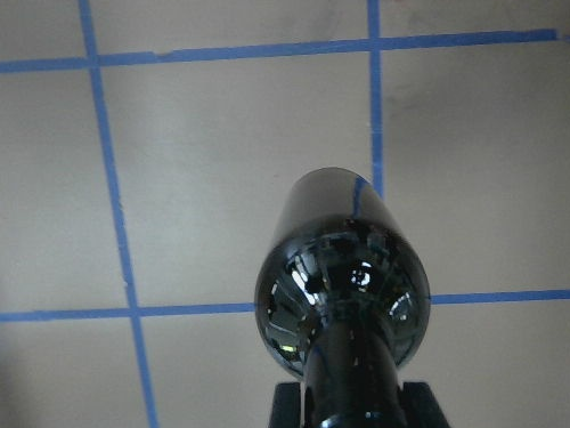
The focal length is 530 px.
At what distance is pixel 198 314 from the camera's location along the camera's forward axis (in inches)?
20.93

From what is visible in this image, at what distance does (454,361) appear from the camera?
0.525 metres

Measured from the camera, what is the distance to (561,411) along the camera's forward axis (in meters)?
0.533

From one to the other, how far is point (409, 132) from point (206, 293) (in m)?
0.247

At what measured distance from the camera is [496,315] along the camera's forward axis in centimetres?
50.9

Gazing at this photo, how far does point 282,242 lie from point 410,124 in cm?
28.5

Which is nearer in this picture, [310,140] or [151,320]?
[310,140]

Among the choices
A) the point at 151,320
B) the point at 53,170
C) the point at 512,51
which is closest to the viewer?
the point at 512,51

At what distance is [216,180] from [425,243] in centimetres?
20.5

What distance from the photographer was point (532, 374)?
1.718 ft

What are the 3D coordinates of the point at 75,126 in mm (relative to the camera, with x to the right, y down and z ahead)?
(-188, -79, 489)

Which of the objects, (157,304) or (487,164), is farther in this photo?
(157,304)

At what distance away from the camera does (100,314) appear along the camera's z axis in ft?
1.769

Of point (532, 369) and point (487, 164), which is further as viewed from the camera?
point (532, 369)

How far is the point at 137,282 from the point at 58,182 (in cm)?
11.9

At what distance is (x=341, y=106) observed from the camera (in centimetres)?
46.6

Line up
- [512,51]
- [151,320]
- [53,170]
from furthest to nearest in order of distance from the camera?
[151,320]
[53,170]
[512,51]

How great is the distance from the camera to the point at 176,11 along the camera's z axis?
0.455m

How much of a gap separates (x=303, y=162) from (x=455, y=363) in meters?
0.255

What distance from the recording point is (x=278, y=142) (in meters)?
0.478

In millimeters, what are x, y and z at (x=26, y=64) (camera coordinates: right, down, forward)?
(-226, -131, 477)

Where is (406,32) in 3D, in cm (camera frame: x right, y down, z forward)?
(10.3, -15.3, 44.5)

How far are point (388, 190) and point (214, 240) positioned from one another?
0.557 ft
